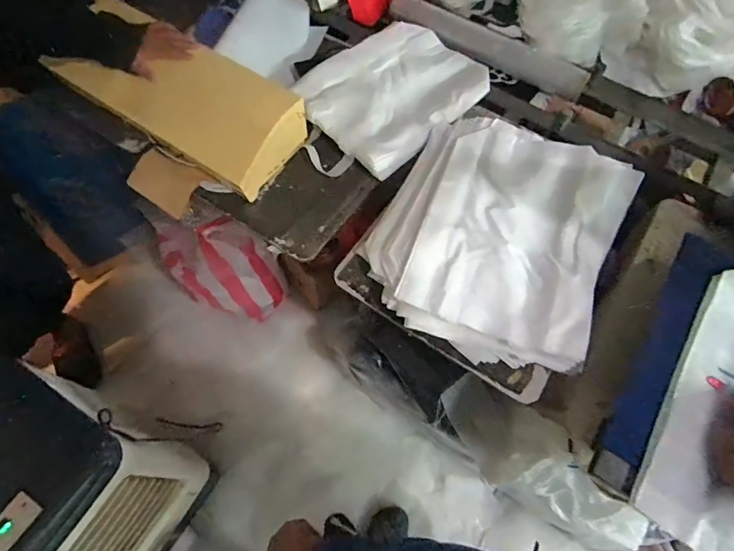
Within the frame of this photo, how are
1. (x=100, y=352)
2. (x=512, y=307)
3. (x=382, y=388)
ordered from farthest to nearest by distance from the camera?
(x=100, y=352) → (x=382, y=388) → (x=512, y=307)

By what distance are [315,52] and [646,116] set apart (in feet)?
2.710

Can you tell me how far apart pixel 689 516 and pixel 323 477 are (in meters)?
1.138

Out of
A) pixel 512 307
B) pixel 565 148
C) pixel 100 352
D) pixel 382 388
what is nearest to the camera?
pixel 512 307

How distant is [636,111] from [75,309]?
5.831 ft

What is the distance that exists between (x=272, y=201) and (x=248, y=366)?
82.0 centimetres

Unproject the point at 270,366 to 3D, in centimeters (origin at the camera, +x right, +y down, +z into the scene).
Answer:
(-33.1, 30.7, 152.1)

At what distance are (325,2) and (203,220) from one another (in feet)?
2.047

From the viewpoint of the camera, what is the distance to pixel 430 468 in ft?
4.456

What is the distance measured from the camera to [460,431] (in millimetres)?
1033

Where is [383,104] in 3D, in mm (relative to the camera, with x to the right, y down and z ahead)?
(37, -374, 952)

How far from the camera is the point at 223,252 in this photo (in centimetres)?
121.8

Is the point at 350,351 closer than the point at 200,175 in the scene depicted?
No

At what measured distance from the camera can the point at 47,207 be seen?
1.249 metres

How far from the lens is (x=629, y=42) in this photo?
1.093 metres

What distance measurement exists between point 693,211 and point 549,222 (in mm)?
358

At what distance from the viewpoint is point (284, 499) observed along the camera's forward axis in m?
1.451

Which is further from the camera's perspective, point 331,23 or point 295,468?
point 295,468

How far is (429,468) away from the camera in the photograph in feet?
4.463

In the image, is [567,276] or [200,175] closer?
[567,276]

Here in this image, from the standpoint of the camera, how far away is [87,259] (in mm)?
1382

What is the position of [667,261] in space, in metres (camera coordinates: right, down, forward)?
(0.564, -0.027, 0.827)

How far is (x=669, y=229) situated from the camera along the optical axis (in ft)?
2.778
